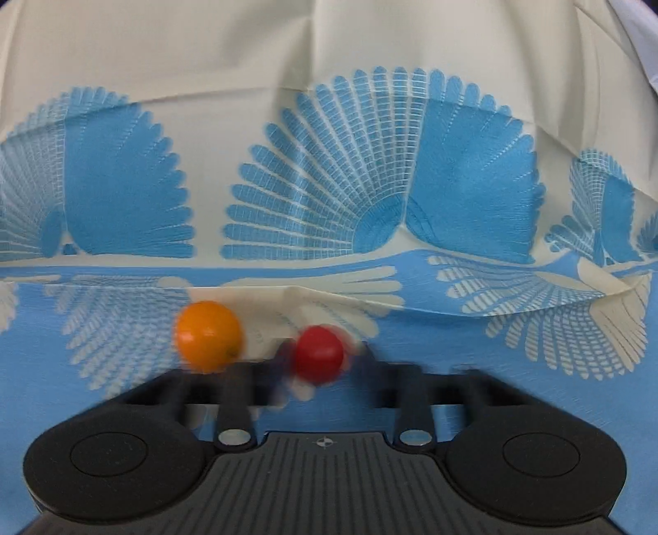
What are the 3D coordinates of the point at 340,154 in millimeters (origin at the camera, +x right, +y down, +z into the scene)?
(10, -85, 205)

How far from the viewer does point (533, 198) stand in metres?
0.202

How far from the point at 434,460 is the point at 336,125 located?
0.668 feet

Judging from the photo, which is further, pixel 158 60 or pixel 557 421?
pixel 158 60

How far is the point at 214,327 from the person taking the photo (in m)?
0.138

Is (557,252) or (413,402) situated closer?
(413,402)

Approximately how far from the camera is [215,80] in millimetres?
176

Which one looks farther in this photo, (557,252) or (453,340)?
(557,252)

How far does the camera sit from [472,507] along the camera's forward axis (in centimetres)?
3.6

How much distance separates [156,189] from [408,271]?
0.191 metres

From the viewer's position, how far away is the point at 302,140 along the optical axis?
0.199 meters

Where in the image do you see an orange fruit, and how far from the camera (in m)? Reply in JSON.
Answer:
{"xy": [208, 333], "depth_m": 0.135}

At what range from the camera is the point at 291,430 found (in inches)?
4.88

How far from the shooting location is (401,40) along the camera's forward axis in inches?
6.74

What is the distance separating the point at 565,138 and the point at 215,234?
1.049ft

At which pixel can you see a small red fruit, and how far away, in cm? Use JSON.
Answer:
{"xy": [319, 352], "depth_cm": 13.8}

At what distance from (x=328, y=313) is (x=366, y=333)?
2.5cm

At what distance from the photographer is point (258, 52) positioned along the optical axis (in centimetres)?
17.2

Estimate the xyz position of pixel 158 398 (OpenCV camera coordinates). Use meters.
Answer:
(-0.047, 0.034, 0.072)
